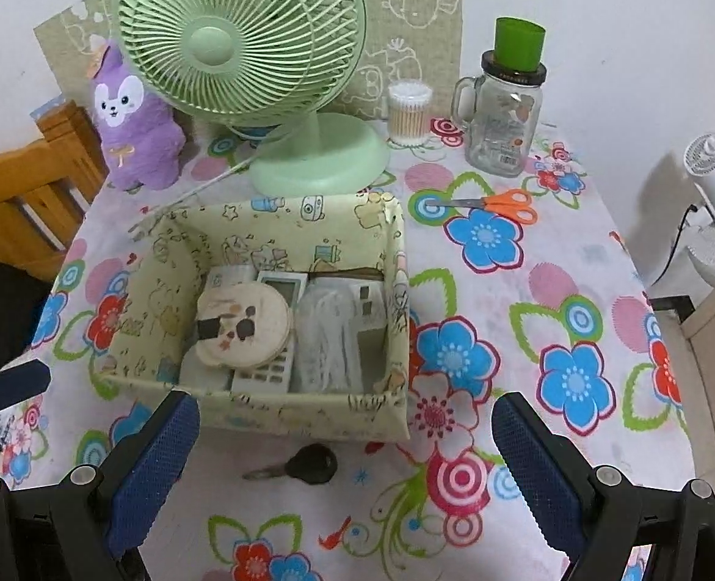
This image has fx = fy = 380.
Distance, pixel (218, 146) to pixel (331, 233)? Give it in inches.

about 12.8in

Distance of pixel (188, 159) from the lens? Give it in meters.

about 0.490m

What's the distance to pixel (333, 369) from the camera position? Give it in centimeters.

about 24.7cm

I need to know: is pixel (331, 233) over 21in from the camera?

no

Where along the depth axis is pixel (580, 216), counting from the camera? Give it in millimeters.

about 381mm

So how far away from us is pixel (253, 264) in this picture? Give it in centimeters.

about 32.3cm

